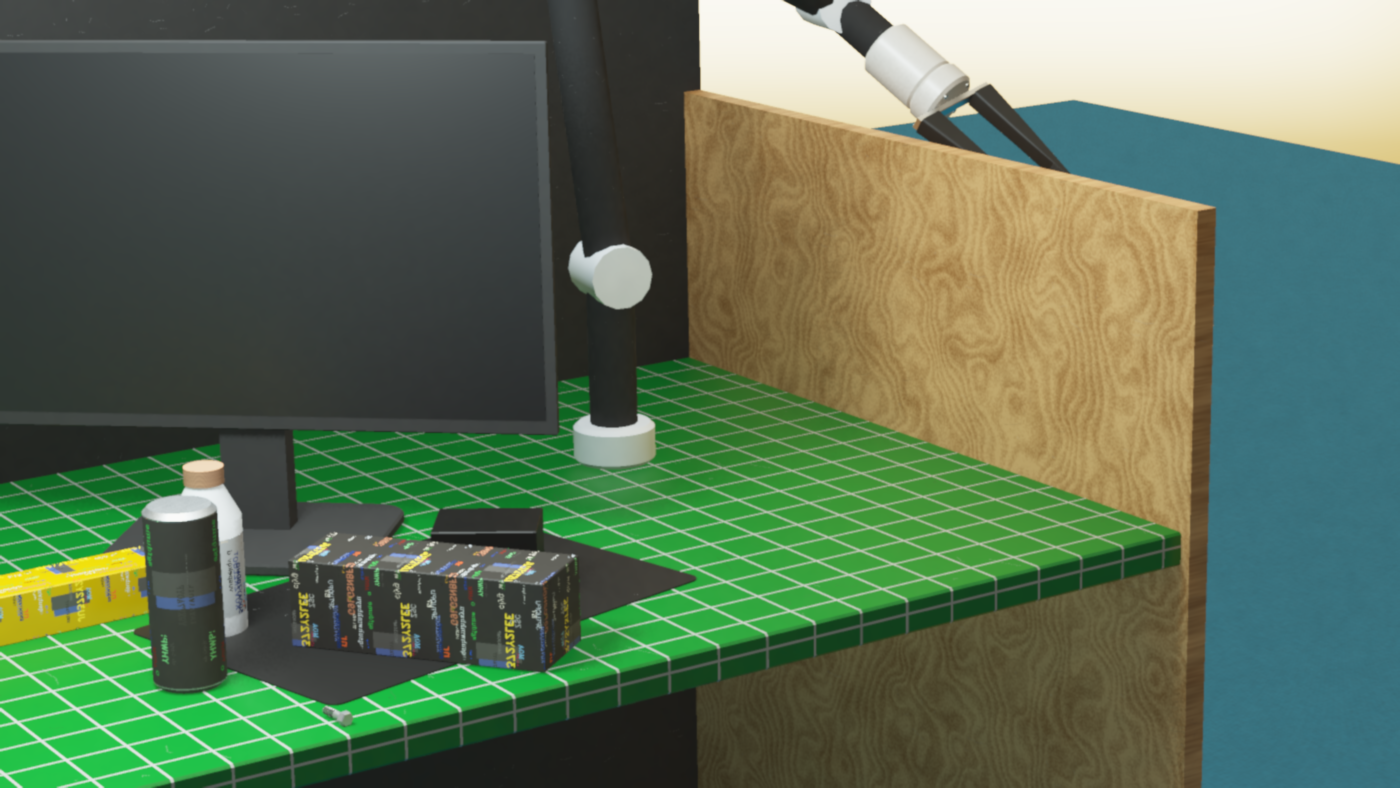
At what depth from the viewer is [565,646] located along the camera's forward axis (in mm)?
2262

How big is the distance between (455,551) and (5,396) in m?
0.471

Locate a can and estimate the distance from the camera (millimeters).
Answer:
[184,594], 2181 millimeters

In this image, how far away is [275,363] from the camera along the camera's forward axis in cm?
249.0

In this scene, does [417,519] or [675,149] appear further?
[675,149]

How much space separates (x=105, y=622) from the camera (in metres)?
2.355

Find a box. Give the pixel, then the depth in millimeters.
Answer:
[435,601], 2243 millimeters

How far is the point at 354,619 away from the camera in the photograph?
2.269m

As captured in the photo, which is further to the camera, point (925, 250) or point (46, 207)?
point (925, 250)

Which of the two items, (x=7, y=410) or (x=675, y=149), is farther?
(x=675, y=149)

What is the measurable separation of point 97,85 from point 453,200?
29.8cm

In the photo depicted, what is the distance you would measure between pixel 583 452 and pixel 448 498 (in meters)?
0.143

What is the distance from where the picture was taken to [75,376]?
8.256 ft

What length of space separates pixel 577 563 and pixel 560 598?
38mm

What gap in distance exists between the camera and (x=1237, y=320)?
606.9 centimetres

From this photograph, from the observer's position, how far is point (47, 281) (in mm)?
2498

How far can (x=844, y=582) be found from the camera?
7.927 ft

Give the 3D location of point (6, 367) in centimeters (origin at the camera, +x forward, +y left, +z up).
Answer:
(252.3, 56.5, 2.2)

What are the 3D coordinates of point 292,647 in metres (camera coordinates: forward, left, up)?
(2.291, 0.302, -0.188)
